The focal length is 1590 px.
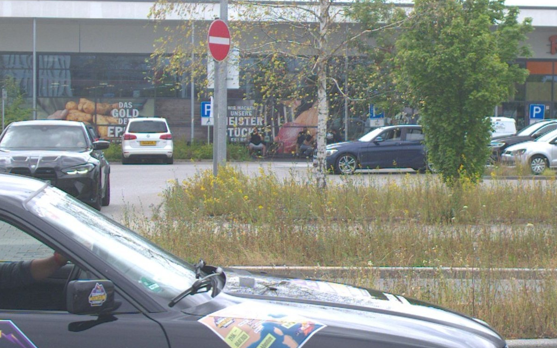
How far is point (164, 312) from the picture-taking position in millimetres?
5931

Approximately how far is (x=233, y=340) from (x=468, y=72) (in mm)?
23292

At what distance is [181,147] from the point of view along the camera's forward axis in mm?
57760

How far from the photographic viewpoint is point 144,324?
232 inches

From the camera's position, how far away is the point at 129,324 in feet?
19.0

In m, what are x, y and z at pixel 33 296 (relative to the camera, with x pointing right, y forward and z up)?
(-0.88, 5.75, -0.44)

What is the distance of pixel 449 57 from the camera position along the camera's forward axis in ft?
96.1

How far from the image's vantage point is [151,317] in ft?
19.4

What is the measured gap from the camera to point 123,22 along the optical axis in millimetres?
66902

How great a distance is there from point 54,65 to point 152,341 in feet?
209

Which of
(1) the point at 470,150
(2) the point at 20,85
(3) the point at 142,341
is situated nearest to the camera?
(3) the point at 142,341

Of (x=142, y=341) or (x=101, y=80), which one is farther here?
(x=101, y=80)

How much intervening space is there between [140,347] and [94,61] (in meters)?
63.8

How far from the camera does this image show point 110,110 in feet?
227

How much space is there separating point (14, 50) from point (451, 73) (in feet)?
139

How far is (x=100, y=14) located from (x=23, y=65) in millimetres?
5856

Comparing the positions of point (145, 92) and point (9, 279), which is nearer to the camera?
point (9, 279)

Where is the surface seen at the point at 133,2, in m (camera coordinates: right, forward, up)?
(-5.86, 64.50, 6.92)

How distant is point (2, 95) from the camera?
2693 inches

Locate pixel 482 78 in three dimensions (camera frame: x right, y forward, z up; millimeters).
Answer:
(3686, 28762, 1714)

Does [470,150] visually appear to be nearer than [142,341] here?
No

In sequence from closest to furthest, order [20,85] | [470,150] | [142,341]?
[142,341] → [470,150] → [20,85]

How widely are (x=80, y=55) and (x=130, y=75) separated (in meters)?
2.32
